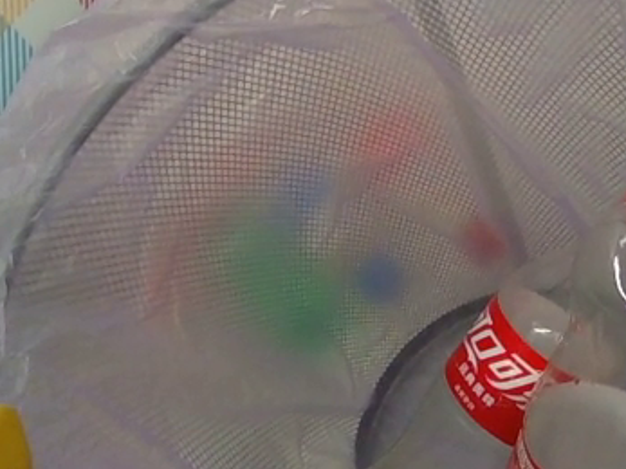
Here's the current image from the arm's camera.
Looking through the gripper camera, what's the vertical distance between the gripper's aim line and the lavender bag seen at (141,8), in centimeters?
up: 1.2
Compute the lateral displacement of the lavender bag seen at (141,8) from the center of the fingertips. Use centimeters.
left: 7.8
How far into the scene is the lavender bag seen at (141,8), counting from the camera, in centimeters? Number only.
25.9
